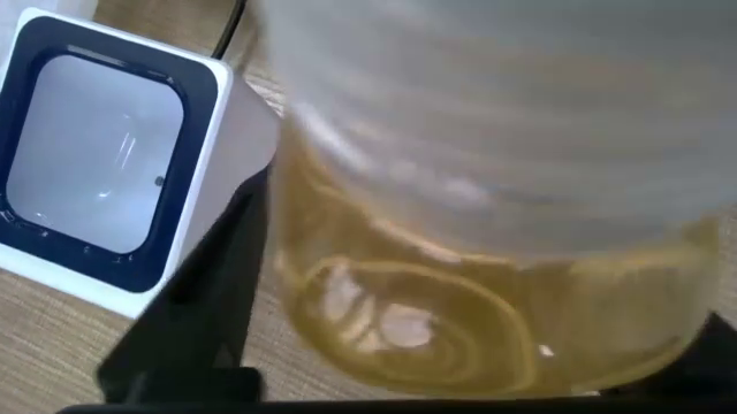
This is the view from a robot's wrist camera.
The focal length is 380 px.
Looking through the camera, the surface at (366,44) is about one hundred ninety-eight millimetres away.
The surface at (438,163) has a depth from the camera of one hundred eighty-four millimetres.
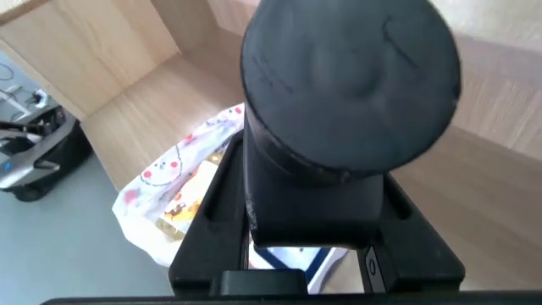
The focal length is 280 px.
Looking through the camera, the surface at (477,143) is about four hundred eleven millimetres away.
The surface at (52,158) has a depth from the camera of one thousand four hundred ninety-six millimetres.
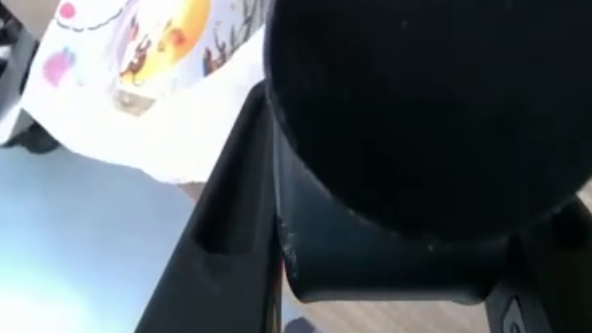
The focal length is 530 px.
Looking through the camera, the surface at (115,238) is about one thousand five hundred fifty-four millimetres away.
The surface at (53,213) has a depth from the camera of one thousand seven hundred sixty-six millimetres.
